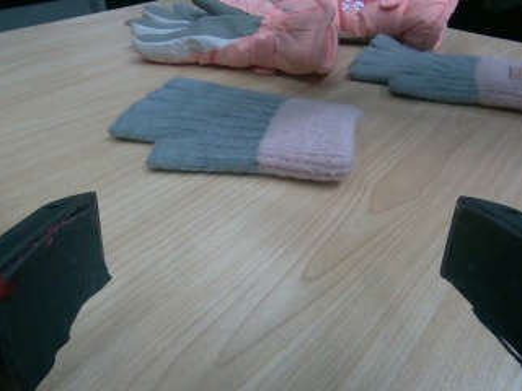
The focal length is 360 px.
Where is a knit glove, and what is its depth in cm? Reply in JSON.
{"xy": [219, 129], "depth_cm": 22.9}
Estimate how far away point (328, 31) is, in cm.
28.7
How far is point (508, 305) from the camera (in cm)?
7.0
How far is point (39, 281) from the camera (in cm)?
6.9
